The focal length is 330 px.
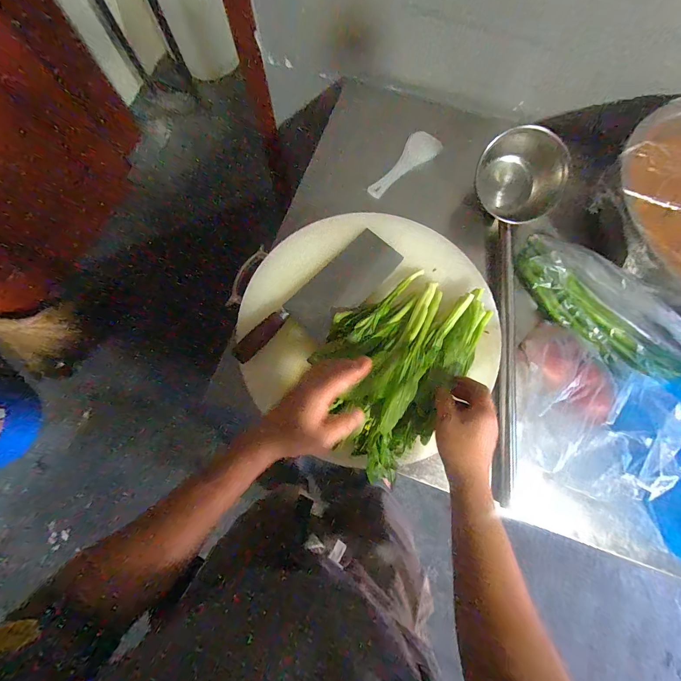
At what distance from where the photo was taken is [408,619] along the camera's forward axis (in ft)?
1.508

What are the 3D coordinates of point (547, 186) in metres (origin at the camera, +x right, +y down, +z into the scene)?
(0.388, -0.290, 0.608)

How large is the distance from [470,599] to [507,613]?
34mm

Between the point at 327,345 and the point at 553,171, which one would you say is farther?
the point at 553,171

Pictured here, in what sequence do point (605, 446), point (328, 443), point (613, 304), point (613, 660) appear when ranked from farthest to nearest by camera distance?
point (613, 660), point (613, 304), point (605, 446), point (328, 443)

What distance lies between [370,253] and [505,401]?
327mm

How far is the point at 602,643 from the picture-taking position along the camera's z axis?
4.015ft

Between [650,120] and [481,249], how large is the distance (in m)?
0.338

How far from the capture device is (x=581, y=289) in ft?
1.865

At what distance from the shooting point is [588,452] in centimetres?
49.8

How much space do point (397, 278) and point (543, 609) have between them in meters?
1.521

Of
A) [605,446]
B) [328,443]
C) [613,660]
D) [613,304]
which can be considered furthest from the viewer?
[613,660]

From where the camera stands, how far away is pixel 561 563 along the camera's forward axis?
1323 millimetres

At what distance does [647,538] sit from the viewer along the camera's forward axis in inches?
20.85

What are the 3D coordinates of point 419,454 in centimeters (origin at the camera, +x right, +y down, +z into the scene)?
(11.5, 16.1, 48.4)

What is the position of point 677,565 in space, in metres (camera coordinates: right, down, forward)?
(0.511, 0.337, 0.521)

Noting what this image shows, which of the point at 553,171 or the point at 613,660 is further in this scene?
the point at 613,660

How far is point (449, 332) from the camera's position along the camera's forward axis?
1.634 ft

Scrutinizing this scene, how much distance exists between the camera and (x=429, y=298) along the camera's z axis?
507 millimetres

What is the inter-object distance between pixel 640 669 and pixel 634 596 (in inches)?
8.23

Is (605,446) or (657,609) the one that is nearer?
(605,446)

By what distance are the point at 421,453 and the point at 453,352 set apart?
0.505 ft

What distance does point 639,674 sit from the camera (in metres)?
1.182
